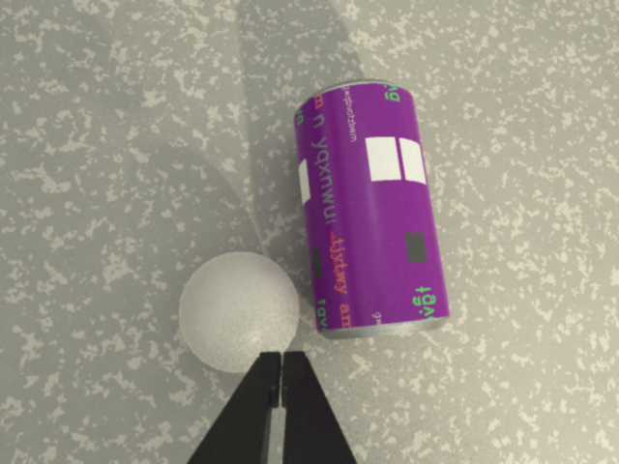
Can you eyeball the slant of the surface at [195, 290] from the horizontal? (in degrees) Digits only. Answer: 52
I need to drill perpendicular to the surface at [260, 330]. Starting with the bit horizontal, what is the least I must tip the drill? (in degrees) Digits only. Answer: 66
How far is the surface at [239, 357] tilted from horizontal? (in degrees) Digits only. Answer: 48
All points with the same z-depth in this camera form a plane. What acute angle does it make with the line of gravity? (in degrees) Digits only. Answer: 73
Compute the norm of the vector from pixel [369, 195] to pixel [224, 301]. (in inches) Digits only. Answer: 3
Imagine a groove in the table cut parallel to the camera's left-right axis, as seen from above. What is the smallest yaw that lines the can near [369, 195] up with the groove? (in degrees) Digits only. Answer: 84
